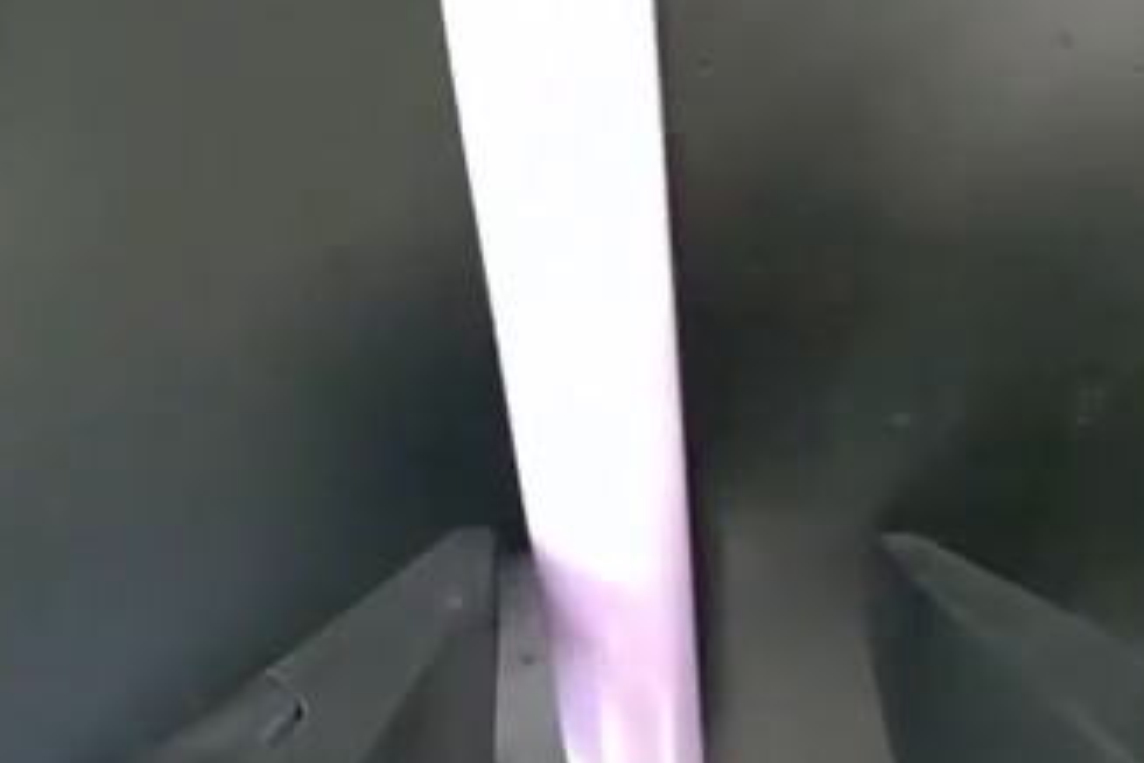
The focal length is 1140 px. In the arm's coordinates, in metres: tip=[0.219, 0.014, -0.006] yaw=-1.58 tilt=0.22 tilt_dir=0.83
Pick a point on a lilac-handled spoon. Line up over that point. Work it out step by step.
Lilac-handled spoon: at (592, 372)
Spot straight below the gripper: (688, 578)
Error right in the image ≈ -0.008 m
Error up in the image ≈ 0.022 m
Image right, in the arm's axes = (cos(yaw), sin(yaw)) = (cos(-1.58), sin(-1.58)) = (-0.009, -1.000)
Image up, in the arm's axes = (-sin(yaw), cos(yaw)) = (1.000, -0.009)
Move = error right × image right + error up × image up = -0.008 × (-0.009, -1.000) + 0.022 × (1.000, -0.009) = (0.022, 0.008) m
Target = tip + move = (0.219, 0.014) + (0.022, 0.008) = (0.241, 0.022) m
Distance to move = √(0.022² + 0.008²) = 0.023 m
Already lined up (within 0.02 m)? 0.023 ≥ 0.02, so no
